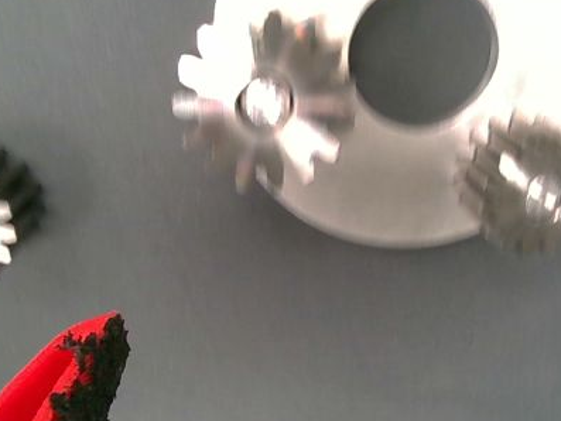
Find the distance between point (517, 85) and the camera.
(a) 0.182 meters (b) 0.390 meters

(a) 0.182 meters

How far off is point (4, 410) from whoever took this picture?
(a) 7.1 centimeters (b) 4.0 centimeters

(a) 7.1 centimeters

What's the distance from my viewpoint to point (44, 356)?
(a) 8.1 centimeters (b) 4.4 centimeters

(a) 8.1 centimeters

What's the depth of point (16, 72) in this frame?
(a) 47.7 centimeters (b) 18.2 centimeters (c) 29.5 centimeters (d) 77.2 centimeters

(b) 18.2 centimeters

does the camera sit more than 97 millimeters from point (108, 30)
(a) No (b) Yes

(b) Yes

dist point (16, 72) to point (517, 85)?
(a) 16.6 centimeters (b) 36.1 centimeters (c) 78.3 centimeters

(a) 16.6 centimeters

